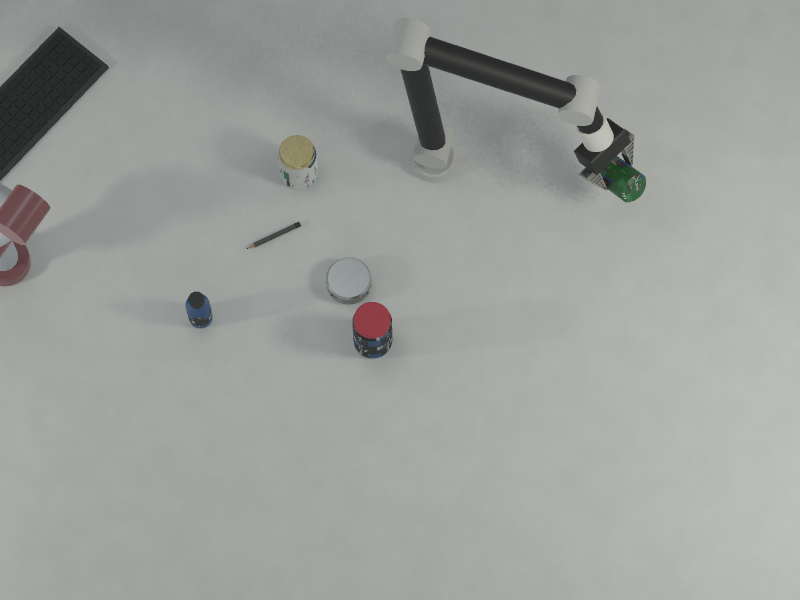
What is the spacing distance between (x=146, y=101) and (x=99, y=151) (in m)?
0.135

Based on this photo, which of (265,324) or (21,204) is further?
(265,324)

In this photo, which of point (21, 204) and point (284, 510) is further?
point (284, 510)

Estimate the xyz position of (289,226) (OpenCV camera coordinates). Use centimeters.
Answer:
(-20.9, -13.9, 451.7)

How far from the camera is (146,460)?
4.382 metres

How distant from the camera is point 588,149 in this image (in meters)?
4.305

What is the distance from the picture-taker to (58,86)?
460.0 centimetres

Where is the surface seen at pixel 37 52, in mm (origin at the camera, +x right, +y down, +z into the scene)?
(-703, -480, 4626)

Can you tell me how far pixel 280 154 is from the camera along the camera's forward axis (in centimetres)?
445.5

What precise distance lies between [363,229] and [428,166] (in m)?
0.173

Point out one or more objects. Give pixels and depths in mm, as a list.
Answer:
- bottle (199,310): 4381 mm

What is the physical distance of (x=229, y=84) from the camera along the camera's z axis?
4620 millimetres

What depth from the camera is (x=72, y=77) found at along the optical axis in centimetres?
460.8

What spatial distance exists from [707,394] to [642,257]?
0.957 ft

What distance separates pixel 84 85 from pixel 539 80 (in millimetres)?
962

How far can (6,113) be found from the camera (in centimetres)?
458.2

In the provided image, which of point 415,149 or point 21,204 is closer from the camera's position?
point 21,204

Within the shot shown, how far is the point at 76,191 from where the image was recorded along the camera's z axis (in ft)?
14.925
